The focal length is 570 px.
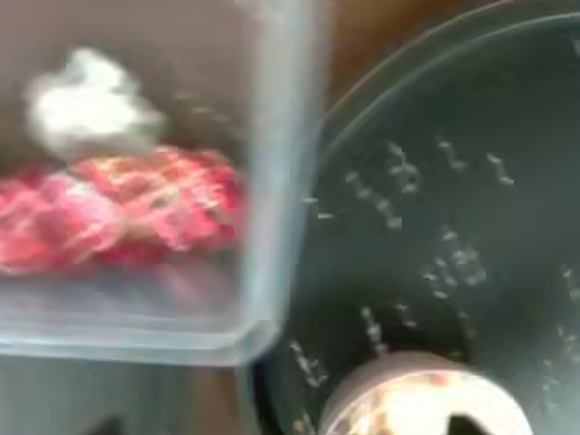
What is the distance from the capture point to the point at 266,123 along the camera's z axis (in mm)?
290

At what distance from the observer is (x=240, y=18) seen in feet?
0.92

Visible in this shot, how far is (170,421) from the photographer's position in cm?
32.5

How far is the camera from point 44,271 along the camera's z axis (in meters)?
0.29

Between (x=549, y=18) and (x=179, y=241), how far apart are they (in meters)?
0.22

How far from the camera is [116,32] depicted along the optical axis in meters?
0.28

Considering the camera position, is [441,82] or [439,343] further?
[439,343]

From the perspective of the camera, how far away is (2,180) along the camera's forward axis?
0.29 meters

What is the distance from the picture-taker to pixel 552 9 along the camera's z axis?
0.927 feet

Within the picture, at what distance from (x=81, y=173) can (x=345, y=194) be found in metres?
0.14

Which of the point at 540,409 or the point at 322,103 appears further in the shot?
the point at 540,409

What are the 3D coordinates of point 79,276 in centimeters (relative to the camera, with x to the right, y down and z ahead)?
(-10.8, 3.1, 29.1)

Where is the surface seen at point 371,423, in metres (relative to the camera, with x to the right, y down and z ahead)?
(0.044, 0.112, 0.303)

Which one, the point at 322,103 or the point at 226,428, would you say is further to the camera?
the point at 226,428

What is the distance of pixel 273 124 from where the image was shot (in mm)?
290

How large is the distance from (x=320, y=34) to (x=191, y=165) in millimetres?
91

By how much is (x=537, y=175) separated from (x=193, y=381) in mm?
223

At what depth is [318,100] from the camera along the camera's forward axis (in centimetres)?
29.0

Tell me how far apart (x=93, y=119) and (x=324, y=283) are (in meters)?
0.15

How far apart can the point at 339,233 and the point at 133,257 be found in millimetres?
108

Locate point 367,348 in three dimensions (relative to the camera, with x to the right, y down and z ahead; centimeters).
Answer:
(4.4, 7.5, 32.0)
